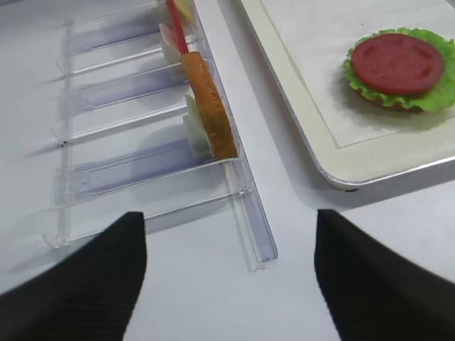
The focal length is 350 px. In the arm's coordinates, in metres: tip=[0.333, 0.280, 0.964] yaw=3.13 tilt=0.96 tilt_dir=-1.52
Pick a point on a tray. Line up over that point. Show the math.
Tray: at (351, 167)
Going straight down, the gripper lands at: (250, 313)
Gap right in the image ≈ 0.096 m
Gap up in the image ≈ 0.117 m
Image right, in the arm's axes = (cos(yaw), sin(yaw)) = (cos(3.13), sin(3.13)) = (-1.000, 0.012)
Image up, in the arm's axes = (-sin(yaw), cos(yaw)) = (-0.012, -1.000)
Move = gap right × image right + gap up × image up = 0.096 × (-1.000, 0.012) + 0.117 × (-0.012, -1.000) = (-0.097, -0.116) m
Target = tip + move = (0.333, 0.280) + (-0.097, -0.116) = (0.236, 0.164) m
Length of the move = √((-0.097)² + (-0.116)²) = 0.151 m
Lined up before the move (within 0.02 m)? 0.151 ≥ 0.02, so no
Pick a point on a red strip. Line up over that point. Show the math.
Red strip: at (179, 33)
Going straight down, the gripper lands at: (250, 313)
Gap right in the image ≈ -0.057 m
Gap up in the image ≈ 0.247 m
Image right, in the arm's axes = (cos(yaw), sin(yaw)) = (cos(3.13), sin(3.13)) = (-1.000, 0.012)
Image up, in the arm's axes = (-sin(yaw), cos(yaw)) = (-0.012, -1.000)
Move = gap right × image right + gap up × image up = -0.057 × (-1.000, 0.012) + 0.247 × (-0.012, -1.000) = (0.054, -0.248) m
Target = tip + move = (0.333, 0.280) + (0.054, -0.248) = (0.387, 0.032) m
Length of the move = √(0.054² + (-0.248)²) = 0.254 m
Lined up before the move (within 0.02 m)? 0.254 ≥ 0.02, so no
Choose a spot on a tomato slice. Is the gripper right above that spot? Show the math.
Tomato slice: at (395, 63)
Going straight down, the gripper lands at: (250, 313)
Gap right in the image ≈ 0.150 m
Gap up in the image ≈ 0.211 m
Image right, in the arm's axes = (cos(yaw), sin(yaw)) = (cos(3.13), sin(3.13)) = (-1.000, 0.012)
Image up, in the arm's axes = (-sin(yaw), cos(yaw)) = (-0.012, -1.000)
Move = gap right × image right + gap up × image up = 0.150 × (-1.000, 0.012) + 0.211 × (-0.012, -1.000) = (-0.153, -0.209) m
Target = tip + move = (0.333, 0.280) + (-0.153, -0.209) = (0.180, 0.071) m
Length of the move = √((-0.153)² + (-0.209)²) = 0.259 m
Lined up (within 0.02 m)? 0.259 ≥ 0.02, so no
